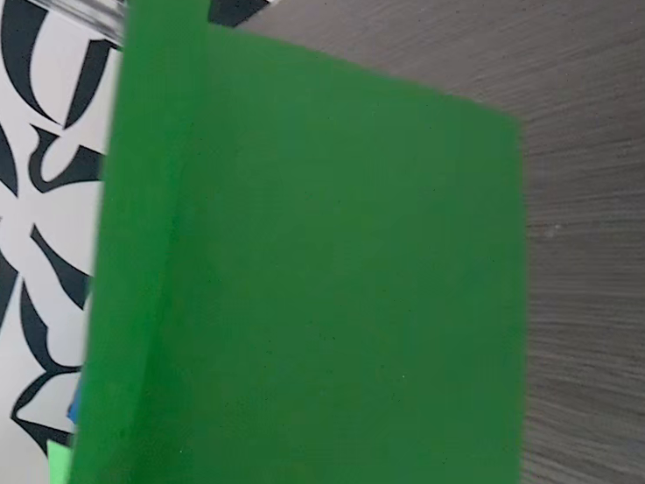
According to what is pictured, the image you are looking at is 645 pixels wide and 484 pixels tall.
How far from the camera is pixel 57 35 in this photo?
670mm

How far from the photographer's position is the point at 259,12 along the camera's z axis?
65.5 cm

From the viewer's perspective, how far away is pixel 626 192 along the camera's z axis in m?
0.285

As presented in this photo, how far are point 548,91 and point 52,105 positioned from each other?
1.775 feet

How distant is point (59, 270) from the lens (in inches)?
26.35

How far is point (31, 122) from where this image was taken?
2.135ft

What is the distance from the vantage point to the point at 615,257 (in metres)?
0.277

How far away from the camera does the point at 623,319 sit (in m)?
0.267

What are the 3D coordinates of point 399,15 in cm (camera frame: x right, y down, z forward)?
(4.1, -13.6, 44.0)

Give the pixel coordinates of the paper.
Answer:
(297, 403)

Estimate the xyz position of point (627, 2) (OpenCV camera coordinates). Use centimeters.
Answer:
(11.6, -9.1, 31.7)

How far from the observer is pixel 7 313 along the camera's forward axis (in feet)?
2.065
